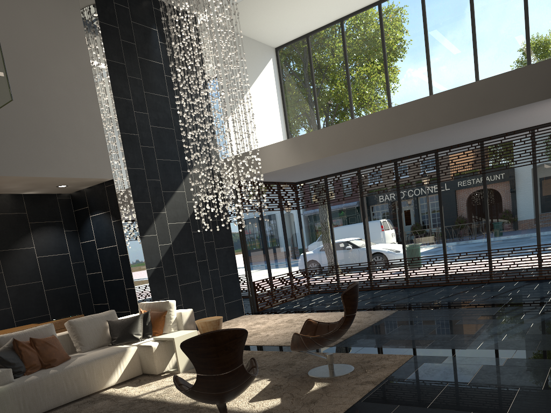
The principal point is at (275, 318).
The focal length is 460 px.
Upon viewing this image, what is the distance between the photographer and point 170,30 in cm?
778

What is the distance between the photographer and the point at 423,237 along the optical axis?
393 inches

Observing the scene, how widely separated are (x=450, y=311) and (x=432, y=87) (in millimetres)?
4968

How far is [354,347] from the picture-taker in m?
5.83

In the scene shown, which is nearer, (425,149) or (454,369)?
(454,369)

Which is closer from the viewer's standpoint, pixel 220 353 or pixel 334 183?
pixel 220 353

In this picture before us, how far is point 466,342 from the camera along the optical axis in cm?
532

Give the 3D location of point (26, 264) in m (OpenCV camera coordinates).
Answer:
(-4.05, -0.87, 7.55)

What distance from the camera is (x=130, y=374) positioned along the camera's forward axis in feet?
18.9

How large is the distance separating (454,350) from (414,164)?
5904 millimetres

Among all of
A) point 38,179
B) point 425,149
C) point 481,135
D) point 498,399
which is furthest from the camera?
point 425,149

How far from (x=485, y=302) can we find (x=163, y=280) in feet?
17.7

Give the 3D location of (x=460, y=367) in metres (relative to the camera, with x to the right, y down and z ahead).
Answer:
(1.78, 0.48, 4.47)

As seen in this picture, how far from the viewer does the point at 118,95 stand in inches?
296

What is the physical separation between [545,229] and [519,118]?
231 centimetres

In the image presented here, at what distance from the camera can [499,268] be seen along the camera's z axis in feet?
30.1

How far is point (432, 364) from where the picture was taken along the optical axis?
185 inches

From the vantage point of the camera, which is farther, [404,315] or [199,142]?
[199,142]

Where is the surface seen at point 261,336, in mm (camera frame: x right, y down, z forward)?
(-218, 293, 7366)

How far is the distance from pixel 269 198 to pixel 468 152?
4.21 meters

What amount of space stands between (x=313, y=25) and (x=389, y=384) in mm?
9112

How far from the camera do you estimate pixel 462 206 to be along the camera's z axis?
9.39m

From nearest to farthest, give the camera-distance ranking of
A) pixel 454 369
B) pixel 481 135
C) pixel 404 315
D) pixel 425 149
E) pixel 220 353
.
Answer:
pixel 220 353
pixel 454 369
pixel 404 315
pixel 481 135
pixel 425 149
